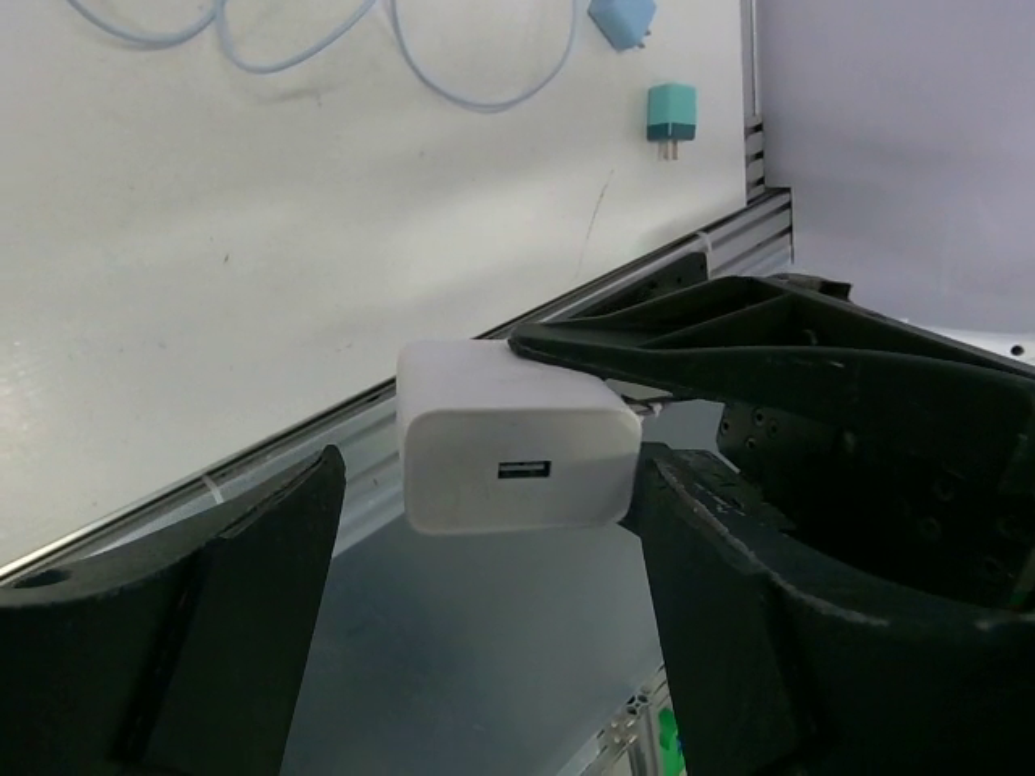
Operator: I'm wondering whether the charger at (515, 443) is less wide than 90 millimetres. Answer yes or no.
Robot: Yes
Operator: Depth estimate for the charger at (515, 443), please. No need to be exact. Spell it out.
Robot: One hundred forty millimetres
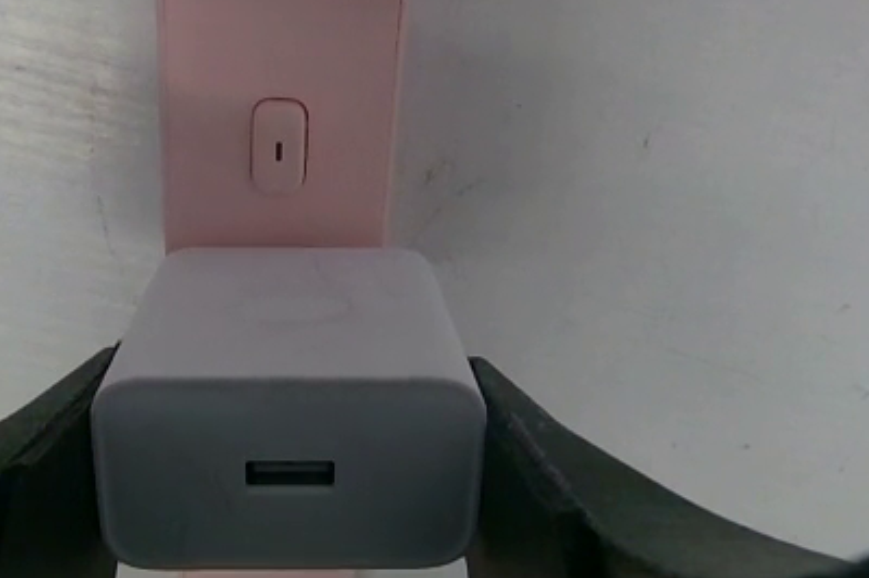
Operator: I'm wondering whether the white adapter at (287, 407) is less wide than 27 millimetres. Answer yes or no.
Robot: No
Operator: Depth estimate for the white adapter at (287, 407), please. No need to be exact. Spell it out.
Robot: One hundred thirteen millimetres
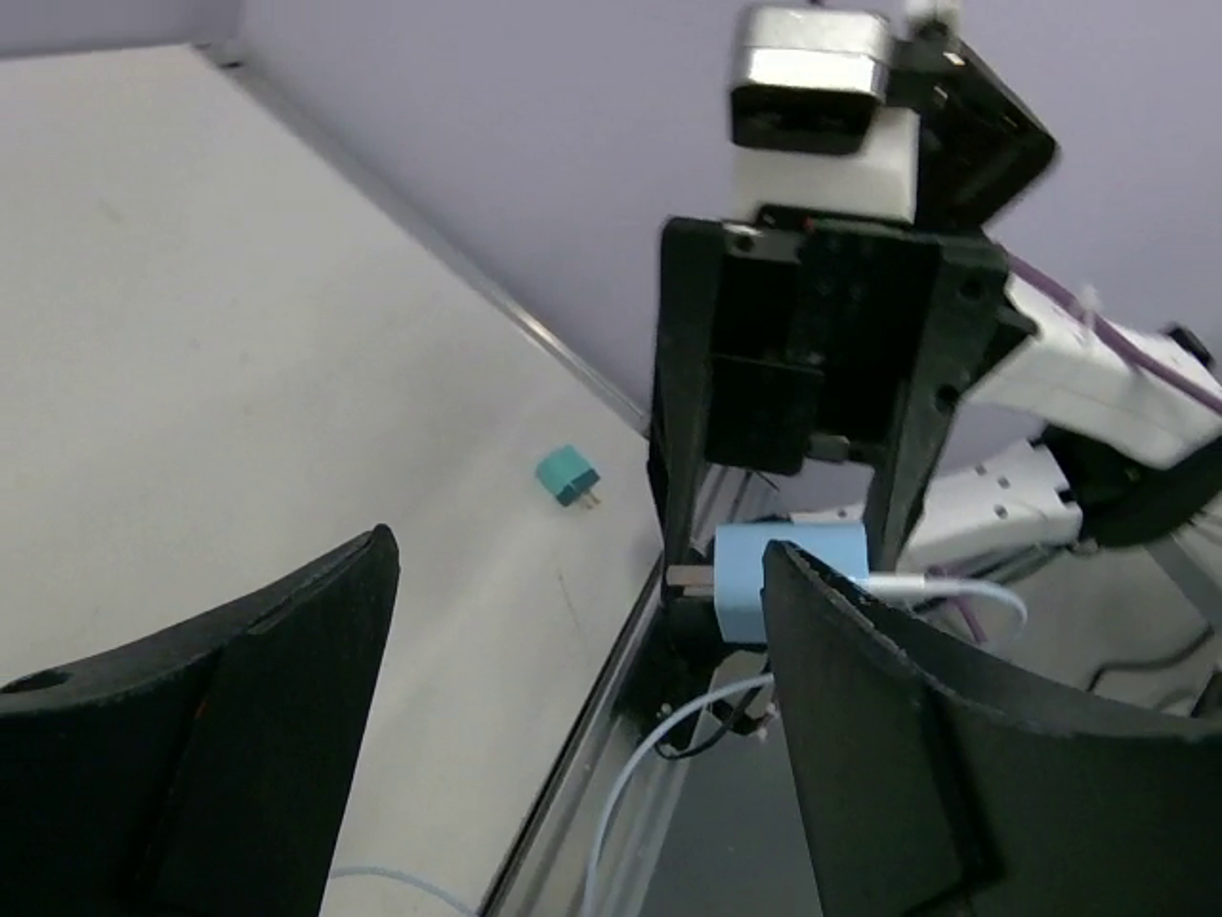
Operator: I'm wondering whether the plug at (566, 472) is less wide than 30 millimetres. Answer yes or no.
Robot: No
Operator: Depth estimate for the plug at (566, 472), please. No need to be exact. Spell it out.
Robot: Six hundred seventy-five millimetres
